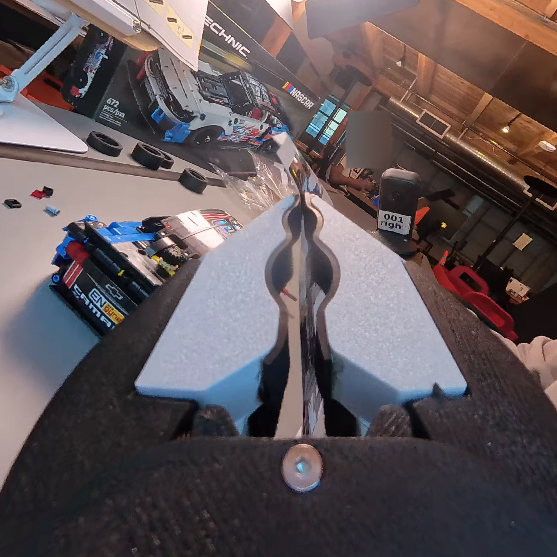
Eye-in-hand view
Prompt: Would the stand @ x=49, y=52 be more than 72 cm from the camera in this shot?
Response: No.

Prompt: Length of the straight line joining the spot at x=95, y=191 and the stand @ x=49, y=52? Roughly is fine. Reply in plain English.
Response: Between the spot at x=95, y=191 and the stand @ x=49, y=52, the distance is 18 cm.

Prompt: What is the distance between the camera and the spot at x=95, y=191? Roughly is fine. Reply in plain English.
Response: The spot at x=95, y=191 sits 37 cm from the camera.

Prompt: please estimate depth for the spot at x=160, y=88
Roughly is fine. Reply in plain English.
Response: By my estimate, the spot at x=160, y=88 is 57 cm from the camera.

Prompt: For this image, determine the depth of the spot at x=44, y=160. Roughly is fine. Reply in plain English.
Response: From the viewpoint of this photo, the spot at x=44, y=160 is 37 cm away.

Prompt: How much distance lies between the spot at x=357, y=5 and the spot at x=487, y=84, point to point? Roughly is fine. Reply in plain English.
Response: Straight-line distance, the spot at x=357, y=5 to the spot at x=487, y=84: 388 cm.

